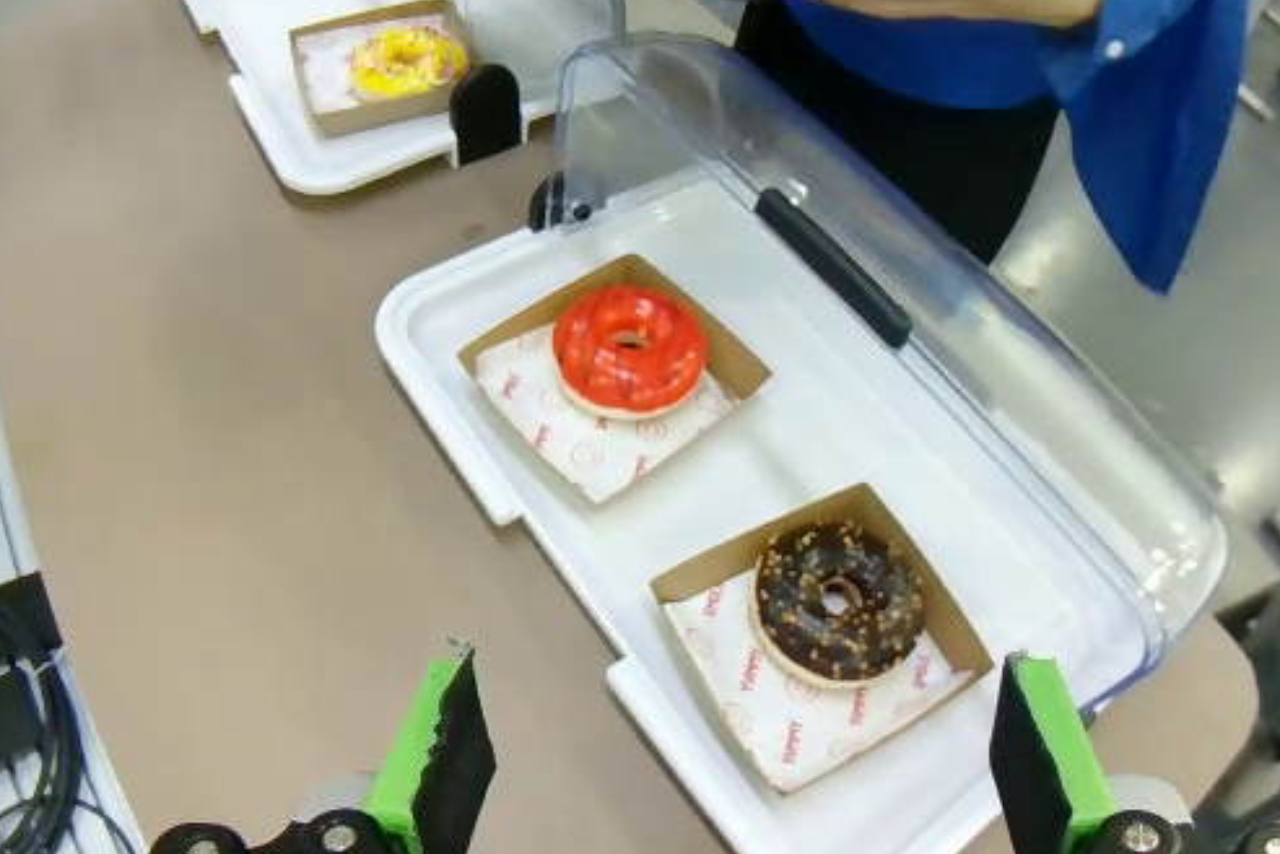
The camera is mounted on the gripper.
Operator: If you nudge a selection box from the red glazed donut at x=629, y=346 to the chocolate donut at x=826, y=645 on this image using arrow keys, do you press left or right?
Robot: right
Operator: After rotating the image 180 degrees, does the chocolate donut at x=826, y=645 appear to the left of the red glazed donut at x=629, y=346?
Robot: yes
